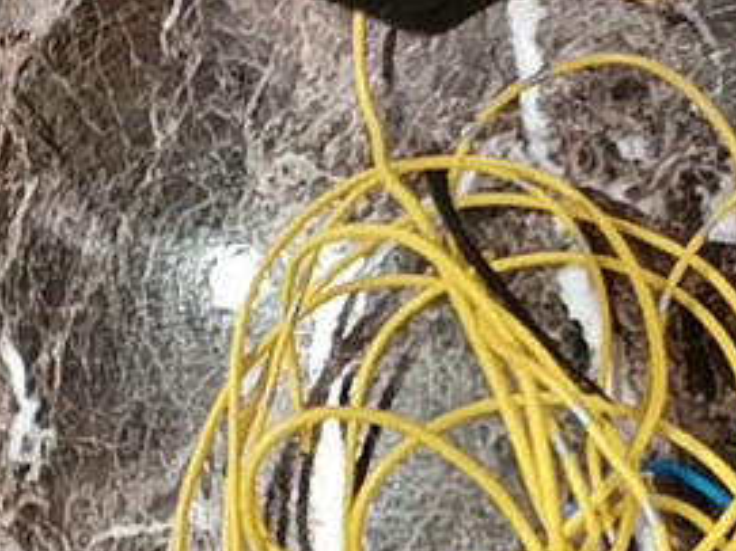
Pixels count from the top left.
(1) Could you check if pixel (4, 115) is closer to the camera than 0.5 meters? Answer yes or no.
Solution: yes
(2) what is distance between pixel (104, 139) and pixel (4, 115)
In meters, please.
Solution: I get 0.036 meters.
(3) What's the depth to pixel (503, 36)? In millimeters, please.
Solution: Roughly 162 millimeters.
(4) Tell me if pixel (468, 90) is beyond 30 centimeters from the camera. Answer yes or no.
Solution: no
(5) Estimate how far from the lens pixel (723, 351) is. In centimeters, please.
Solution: Maybe 13.0 centimeters.
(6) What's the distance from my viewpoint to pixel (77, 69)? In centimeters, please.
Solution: 20.2 centimeters.
